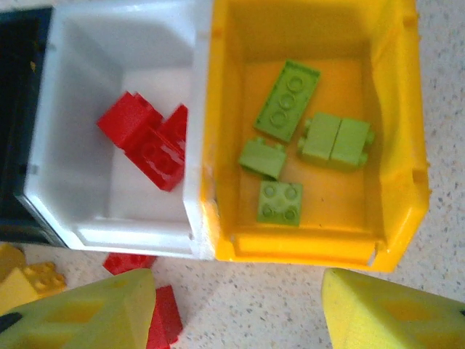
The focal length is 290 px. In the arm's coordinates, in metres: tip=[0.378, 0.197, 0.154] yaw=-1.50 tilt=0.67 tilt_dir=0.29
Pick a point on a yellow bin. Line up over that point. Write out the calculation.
Yellow bin: at (362, 216)
Where the gripper would land: (263, 257)
Offset right in the image ~ 0.073 m
Offset up in the image ~ 0.028 m
Image right, in the arm's axes = (cos(yaw), sin(yaw)) = (cos(-1.50), sin(-1.50)) = (0.071, -0.997)
Image up, in the arm's axes = (-sin(yaw), cos(yaw)) = (0.997, 0.071)
Move = offset right * image right + offset up * image up = 0.073 * (0.071, -0.997) + 0.028 * (0.997, 0.071) = (0.033, -0.071) m
New position = tip + move = (0.378, 0.197) + (0.033, -0.071) = (0.411, 0.126) m
Distance to move = sqrt(0.033**2 + (-0.071)**2) = 0.078 m
Already lined up (within 0.02 m)? 0.078 >= 0.02, so no
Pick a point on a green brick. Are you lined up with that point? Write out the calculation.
Green brick: at (280, 201)
Where the gripper would land: (263, 257)
Offset right in the image ~ 0.012 m
Offset up in the image ~ 0.039 m
Image right, in the arm's axes = (cos(yaw), sin(yaw)) = (cos(-1.50), sin(-1.50)) = (0.071, -0.997)
Image up, in the arm's axes = (-sin(yaw), cos(yaw)) = (0.997, 0.071)
Move = offset right * image right + offset up * image up = 0.012 * (0.071, -0.997) + 0.039 * (0.997, 0.071) = (0.040, -0.009) m
New position = tip + move = (0.378, 0.197) + (0.040, -0.009) = (0.418, 0.188) m
Distance to move = sqrt(0.040**2 + (-0.009)**2) = 0.041 m
Lined up (within 0.02 m)? 0.041 >= 0.02, so no
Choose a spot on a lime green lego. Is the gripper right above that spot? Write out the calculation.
Lime green lego: at (283, 109)
Where the gripper would land: (263, 257)
Offset right in the image ~ 0.018 m
Offset up in the image ~ 0.115 m
Image right, in the arm's axes = (cos(yaw), sin(yaw)) = (cos(-1.50), sin(-1.50)) = (0.071, -0.997)
Image up, in the arm's axes = (-sin(yaw), cos(yaw)) = (0.997, 0.071)
Move = offset right * image right + offset up * image up = 0.018 * (0.071, -0.997) + 0.115 * (0.997, 0.071) = (0.116, -0.010) m
New position = tip + move = (0.378, 0.197) + (0.116, -0.010) = (0.494, 0.187) m
Distance to move = sqrt(0.116**2 + (-0.010)**2) = 0.116 m
Lined up (within 0.02 m)? 0.116 >= 0.02, so no
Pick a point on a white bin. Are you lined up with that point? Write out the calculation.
White bin: at (109, 49)
Where the gripper would land: (263, 257)
Offset right in the image ~ -0.124 m
Offset up in the image ~ 0.171 m
Image right, in the arm's axes = (cos(yaw), sin(yaw)) = (cos(-1.50), sin(-1.50)) = (0.071, -0.997)
Image up, in the arm's axes = (-sin(yaw), cos(yaw)) = (0.997, 0.071)
Move = offset right * image right + offset up * image up = -0.124 * (0.071, -0.997) + 0.171 * (0.997, 0.071) = (0.162, 0.136) m
New position = tip + move = (0.378, 0.197) + (0.162, 0.136) = (0.540, 0.333) m
Distance to move = sqrt(0.162**2 + 0.136**2) = 0.212 m
Lined up (within 0.02 m)? 0.212 >= 0.02, so no
